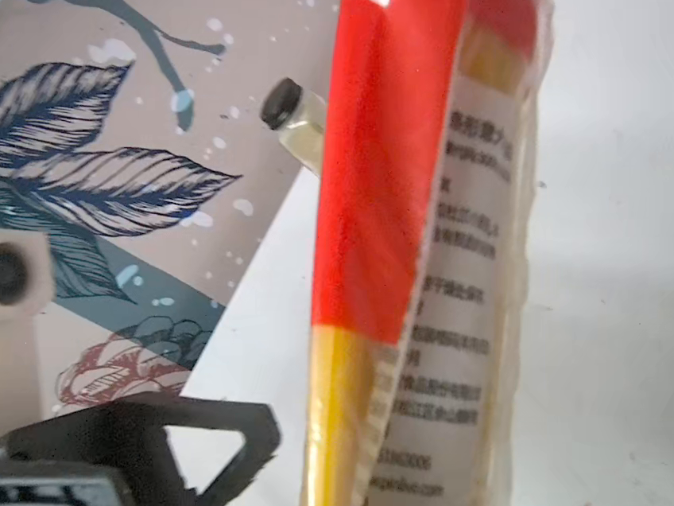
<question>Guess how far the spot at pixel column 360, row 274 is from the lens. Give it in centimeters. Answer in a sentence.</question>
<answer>The estimated depth of the spot at pixel column 360, row 274 from the camera is 8.5 centimeters.</answer>
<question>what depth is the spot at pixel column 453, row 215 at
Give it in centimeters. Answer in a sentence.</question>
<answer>The spot at pixel column 453, row 215 appears at a camera distance of 9.1 centimeters.</answer>
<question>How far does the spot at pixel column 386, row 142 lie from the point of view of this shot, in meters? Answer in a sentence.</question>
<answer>In this image, the depth of the spot at pixel column 386, row 142 is roughly 0.089 meters.</answer>
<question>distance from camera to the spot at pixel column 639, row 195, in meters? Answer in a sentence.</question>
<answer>The camera is separated from the spot at pixel column 639, row 195 by 0.309 meters.</answer>
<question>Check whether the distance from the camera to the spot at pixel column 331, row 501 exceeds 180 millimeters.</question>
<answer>No.</answer>
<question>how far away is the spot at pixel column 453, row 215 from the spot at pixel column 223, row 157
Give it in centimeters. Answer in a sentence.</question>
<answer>As the crow flies, the spot at pixel column 223, row 157 to the spot at pixel column 453, row 215 is 58.4 centimeters.</answer>
